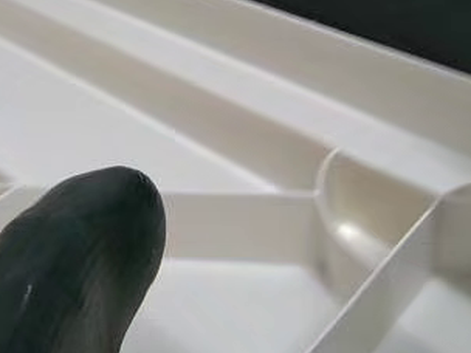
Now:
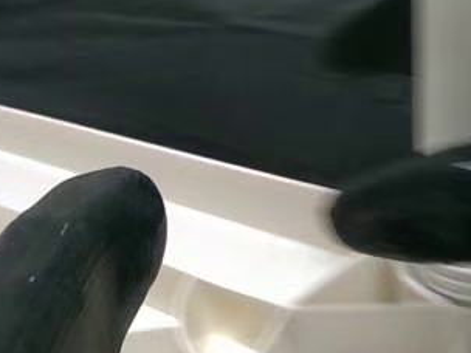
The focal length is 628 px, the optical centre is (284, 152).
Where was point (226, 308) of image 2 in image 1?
[370, 185]
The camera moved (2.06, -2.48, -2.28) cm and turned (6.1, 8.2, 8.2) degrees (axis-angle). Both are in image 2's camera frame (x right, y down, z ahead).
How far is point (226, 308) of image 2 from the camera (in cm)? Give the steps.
Match in image 1: (370, 185)
Lens distortion: small
Corrected for the turn = (370, 185) rotated by (-6.1, -8.2, -8.2) degrees = (289, 246)
Disparity in x = 289 - 226 = 63 px
Pixels from centre = 289 - 284 = 5 px
Depth = (focal length · move right - pixels from centre · move ahead) / disparity = (628 · 2.06 - 5 · (-2.28)) / 63 = (1293.68 - (-11.4)) / 63 = 1305.08 / 63 = 20.7 cm
